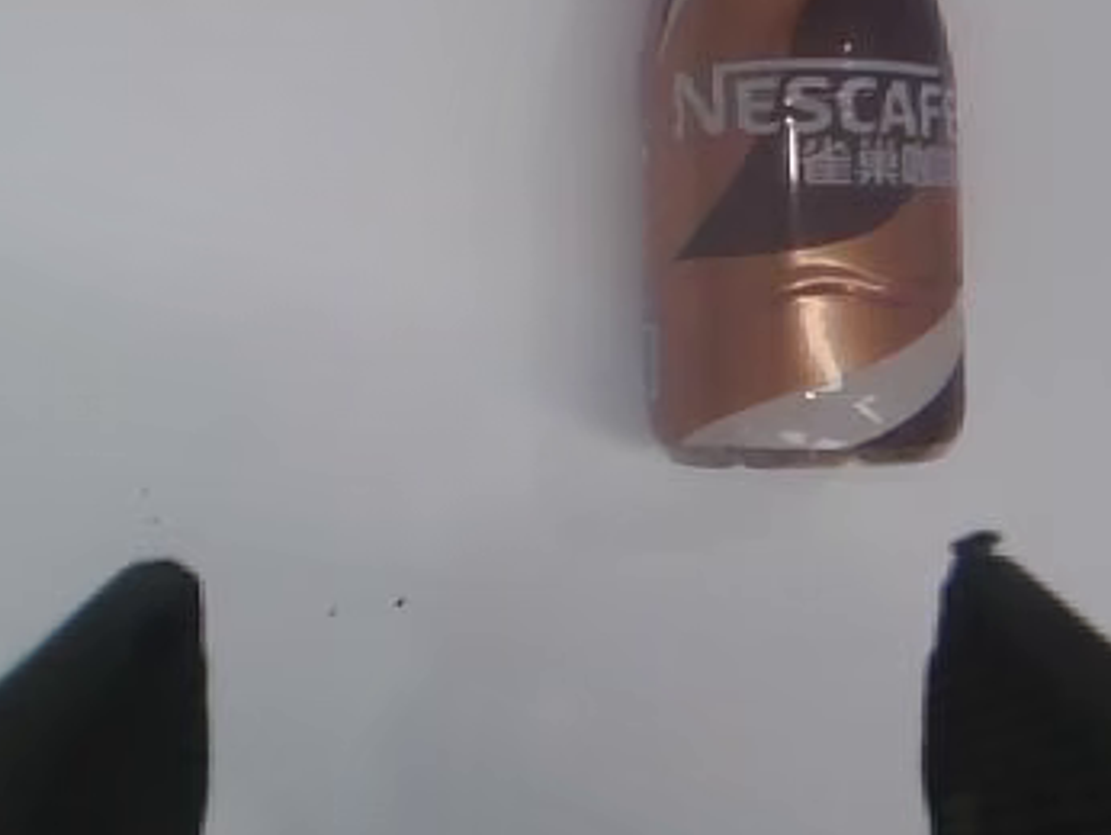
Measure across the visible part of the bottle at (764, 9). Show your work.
Physical size ≈ 4.7 cm
Opposite edges: (664, 12), (934, 6)
Size in the image = sqrt((934 - 664)^2 + (12 - 6)^2) = 270 px
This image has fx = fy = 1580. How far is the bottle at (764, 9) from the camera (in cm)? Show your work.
Depth = focal length * physical size / size in the image = 1580 * 4.7 / 270 = 27.5 cm
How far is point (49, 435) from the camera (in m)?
0.29
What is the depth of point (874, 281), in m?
0.27
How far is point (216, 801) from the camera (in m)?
0.30
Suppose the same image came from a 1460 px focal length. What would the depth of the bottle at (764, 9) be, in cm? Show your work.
Depth = focal length * physical size / size in the image = 1460 * 4.7 / 270 = 25.4 cm
